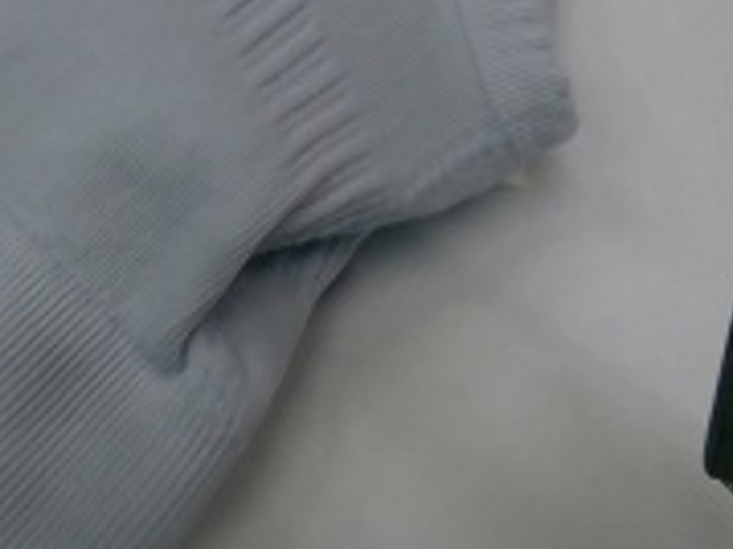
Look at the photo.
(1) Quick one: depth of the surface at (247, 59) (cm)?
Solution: 16.1
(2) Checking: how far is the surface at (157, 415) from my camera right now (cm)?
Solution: 14.6
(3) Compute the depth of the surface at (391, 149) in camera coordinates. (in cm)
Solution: 16.7
